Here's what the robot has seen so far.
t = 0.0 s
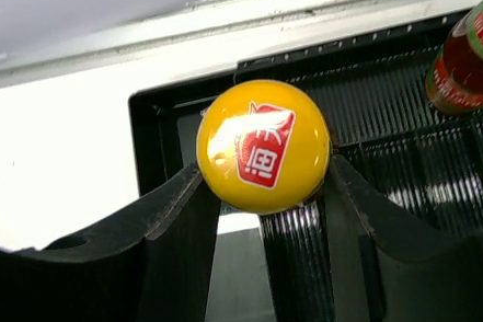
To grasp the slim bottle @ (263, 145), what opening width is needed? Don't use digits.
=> Three centimetres
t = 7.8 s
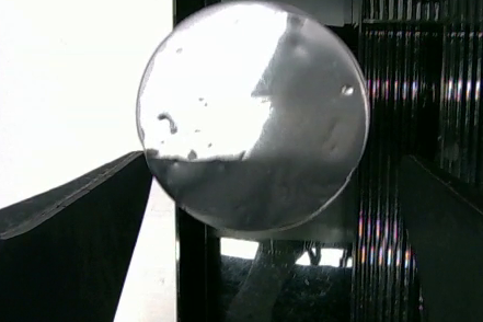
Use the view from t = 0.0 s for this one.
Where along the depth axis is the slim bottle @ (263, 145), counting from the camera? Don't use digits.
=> Ten centimetres
